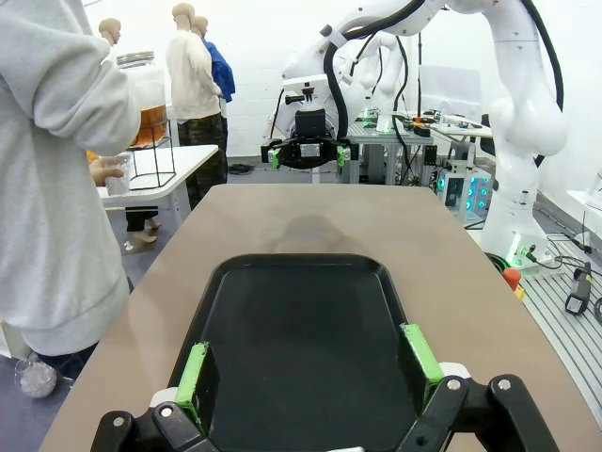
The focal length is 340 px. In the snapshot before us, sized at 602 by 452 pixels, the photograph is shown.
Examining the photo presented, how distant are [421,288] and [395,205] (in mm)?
301

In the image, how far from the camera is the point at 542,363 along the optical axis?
343 millimetres

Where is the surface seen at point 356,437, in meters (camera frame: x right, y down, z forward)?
(0.043, 0.177, 0.277)

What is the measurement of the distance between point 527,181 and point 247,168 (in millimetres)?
3438

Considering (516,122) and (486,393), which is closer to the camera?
(486,393)

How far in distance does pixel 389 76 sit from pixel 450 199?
3.572ft

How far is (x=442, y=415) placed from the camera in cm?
8.5

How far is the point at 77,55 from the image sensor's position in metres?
0.29

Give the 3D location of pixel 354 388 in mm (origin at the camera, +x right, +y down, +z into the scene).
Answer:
(45, 147, 327)

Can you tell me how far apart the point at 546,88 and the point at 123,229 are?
281.3 cm

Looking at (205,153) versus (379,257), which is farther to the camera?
(205,153)

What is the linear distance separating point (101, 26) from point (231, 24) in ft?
5.41

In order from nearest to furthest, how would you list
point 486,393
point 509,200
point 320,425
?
point 486,393 < point 320,425 < point 509,200

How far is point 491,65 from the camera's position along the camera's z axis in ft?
9.69

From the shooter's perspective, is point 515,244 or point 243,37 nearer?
point 515,244

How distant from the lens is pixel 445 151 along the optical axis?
237.6 cm

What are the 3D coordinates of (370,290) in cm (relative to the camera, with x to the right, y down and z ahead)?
(8.4, 6.4, 46.8)

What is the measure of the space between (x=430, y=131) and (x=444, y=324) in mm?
2028

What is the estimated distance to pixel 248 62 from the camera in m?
3.21

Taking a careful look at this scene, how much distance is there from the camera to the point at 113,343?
1.197 feet

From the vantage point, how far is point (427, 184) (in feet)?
8.08

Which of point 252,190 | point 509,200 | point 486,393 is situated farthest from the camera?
point 252,190

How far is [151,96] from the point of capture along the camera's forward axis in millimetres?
811
